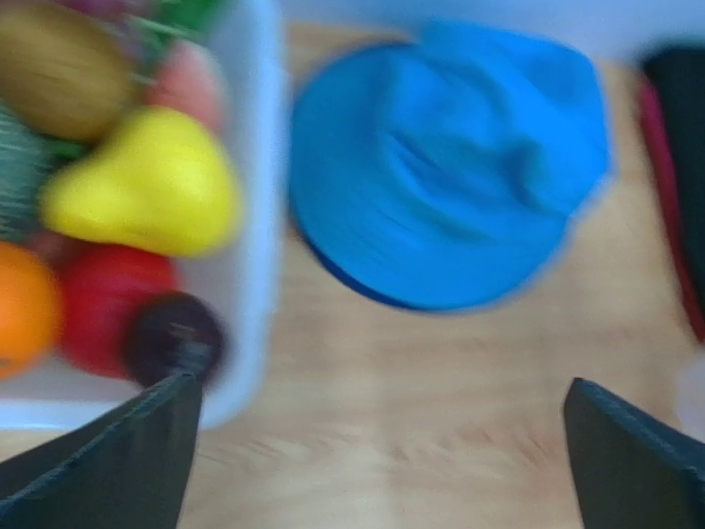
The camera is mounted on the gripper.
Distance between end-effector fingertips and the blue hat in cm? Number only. 30
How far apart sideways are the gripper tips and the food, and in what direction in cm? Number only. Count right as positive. -11
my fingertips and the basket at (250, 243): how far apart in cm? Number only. 22
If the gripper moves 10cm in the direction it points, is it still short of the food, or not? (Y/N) Y
